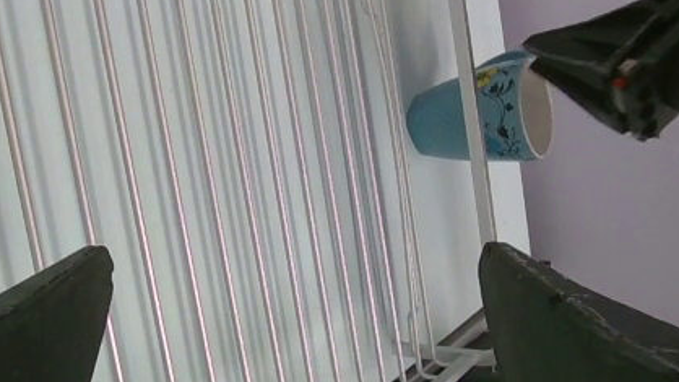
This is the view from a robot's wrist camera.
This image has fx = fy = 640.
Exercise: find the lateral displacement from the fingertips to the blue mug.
right 0.164 meters
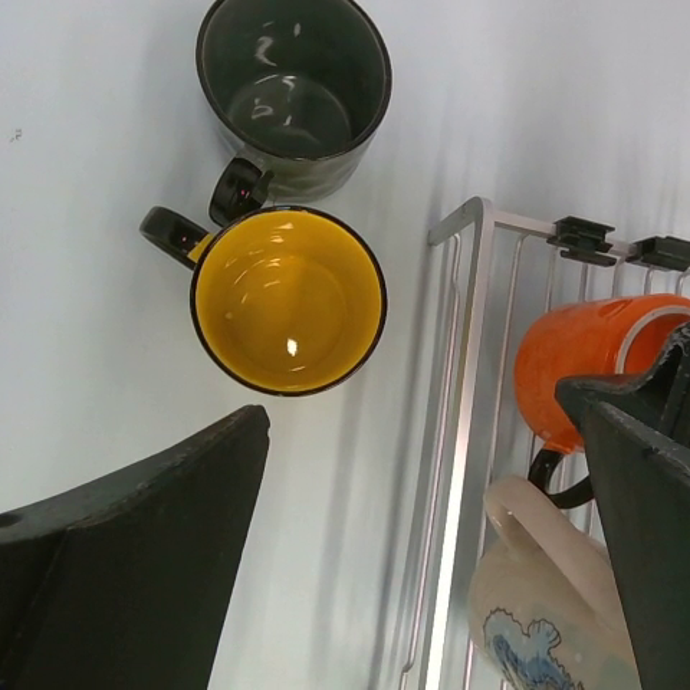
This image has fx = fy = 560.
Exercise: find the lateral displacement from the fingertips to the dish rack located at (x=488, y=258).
right 0.030 meters
